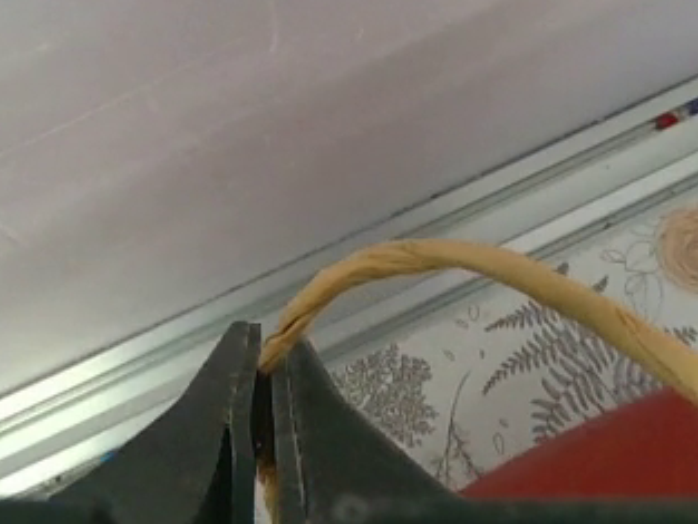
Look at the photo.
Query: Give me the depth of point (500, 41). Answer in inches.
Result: 11
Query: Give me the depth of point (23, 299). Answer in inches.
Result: 11
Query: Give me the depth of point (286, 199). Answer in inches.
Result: 13
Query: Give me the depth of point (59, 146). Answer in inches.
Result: 8
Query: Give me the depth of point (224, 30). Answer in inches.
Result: 7
